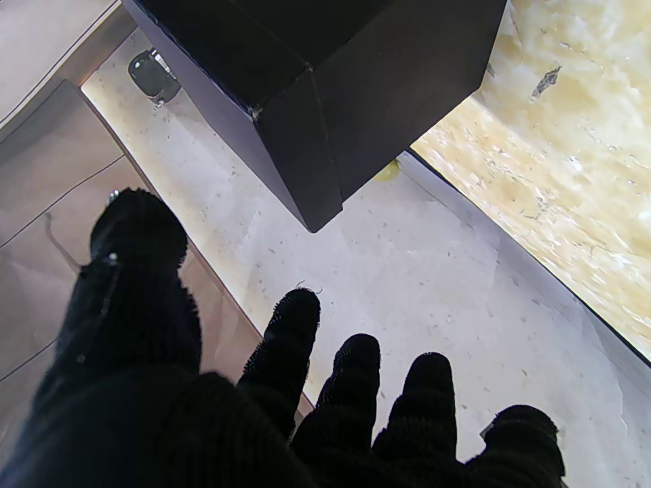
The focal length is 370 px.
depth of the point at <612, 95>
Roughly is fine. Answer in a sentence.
From where the picture was taken, the point at <612, 95> is about 22 cm away.
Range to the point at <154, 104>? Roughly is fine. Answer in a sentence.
The depth of the point at <154, 104> is 68 cm.
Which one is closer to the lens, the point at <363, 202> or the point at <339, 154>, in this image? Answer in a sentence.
The nearer to the camera, of the point at <363, 202> and the point at <339, 154>, is the point at <339, 154>.
